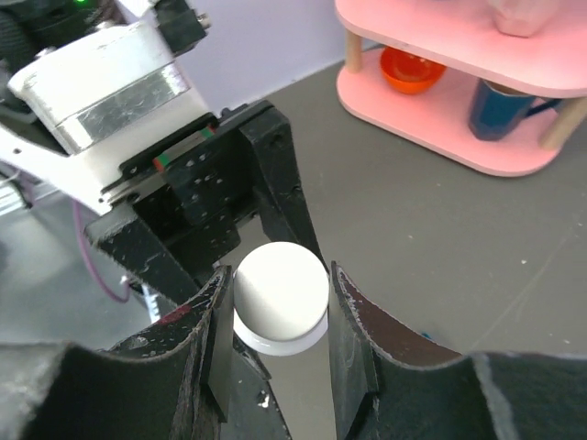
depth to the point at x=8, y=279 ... 61.8 centimetres.
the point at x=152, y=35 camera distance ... 10.4 centimetres.
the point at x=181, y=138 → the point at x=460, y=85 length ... 62.9 centimetres.
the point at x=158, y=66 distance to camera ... 10.5 centimetres.
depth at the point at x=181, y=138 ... 15.8 centimetres.
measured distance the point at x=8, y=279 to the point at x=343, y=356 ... 73.2 centimetres.
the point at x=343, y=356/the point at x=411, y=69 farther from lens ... The point at x=411, y=69.
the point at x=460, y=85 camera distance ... 63.7 centimetres.
